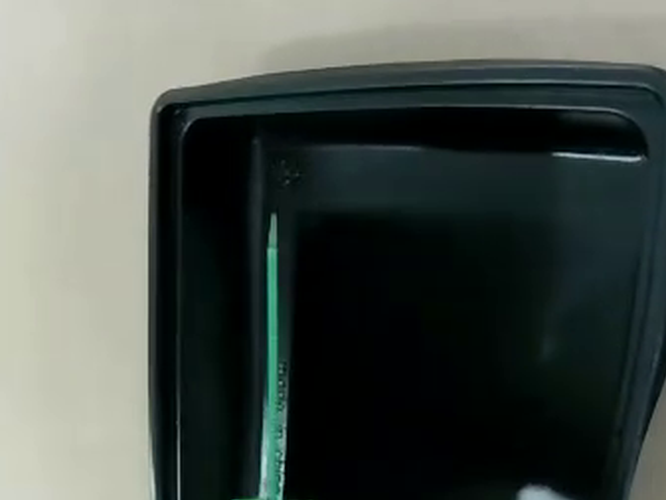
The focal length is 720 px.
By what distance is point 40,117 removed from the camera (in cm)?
29.5

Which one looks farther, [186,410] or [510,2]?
[186,410]

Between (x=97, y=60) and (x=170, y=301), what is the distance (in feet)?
0.41

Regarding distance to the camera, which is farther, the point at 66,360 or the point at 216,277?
the point at 66,360

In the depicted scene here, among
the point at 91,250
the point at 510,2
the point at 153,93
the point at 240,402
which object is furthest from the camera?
the point at 91,250

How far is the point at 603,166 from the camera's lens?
0.14 m

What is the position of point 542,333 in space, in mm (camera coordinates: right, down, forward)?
(48, 18, 154)

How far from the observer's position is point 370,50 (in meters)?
0.18

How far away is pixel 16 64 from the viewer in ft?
1.01

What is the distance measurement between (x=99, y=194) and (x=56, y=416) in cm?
11.6

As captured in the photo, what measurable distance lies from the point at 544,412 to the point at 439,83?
76mm

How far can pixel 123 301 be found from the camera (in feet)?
0.86

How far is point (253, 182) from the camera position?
205 mm

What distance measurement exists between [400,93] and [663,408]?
0.09m

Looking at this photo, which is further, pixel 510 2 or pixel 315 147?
pixel 315 147

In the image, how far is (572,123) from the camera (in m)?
0.13

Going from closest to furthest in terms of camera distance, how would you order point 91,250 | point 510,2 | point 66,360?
point 510,2 → point 91,250 → point 66,360

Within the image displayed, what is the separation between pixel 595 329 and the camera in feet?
0.48

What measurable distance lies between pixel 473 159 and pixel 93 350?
0.611 ft

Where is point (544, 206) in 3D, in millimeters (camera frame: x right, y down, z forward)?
(47, -10, 153)

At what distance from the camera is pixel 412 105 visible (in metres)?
0.14

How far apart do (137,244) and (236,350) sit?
0.07 metres

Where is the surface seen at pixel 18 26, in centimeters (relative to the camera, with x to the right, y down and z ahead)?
(-14.7, -11.2, 30.6)
